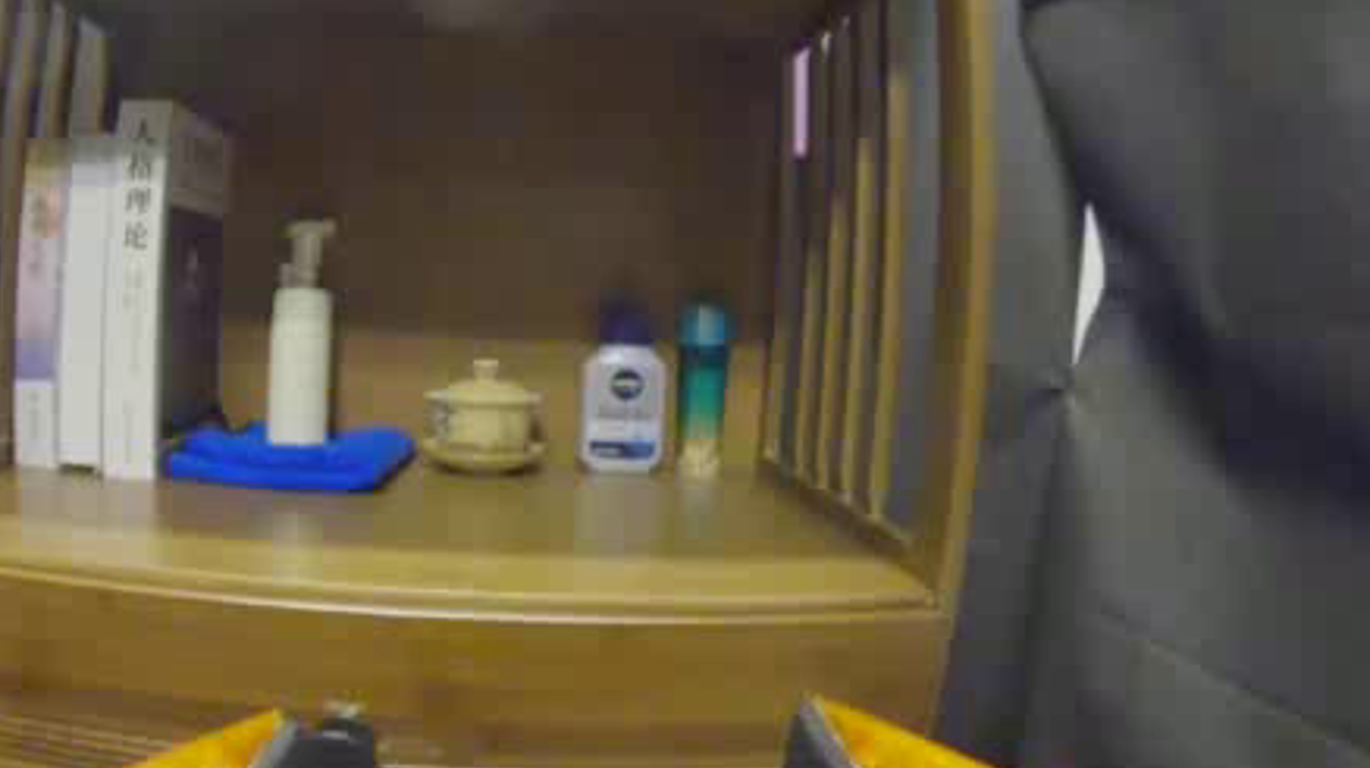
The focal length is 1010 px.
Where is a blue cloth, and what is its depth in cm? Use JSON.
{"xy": [224, 459], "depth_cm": 62.4}
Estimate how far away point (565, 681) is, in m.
0.42
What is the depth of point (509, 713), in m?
0.42
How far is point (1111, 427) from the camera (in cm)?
94.2
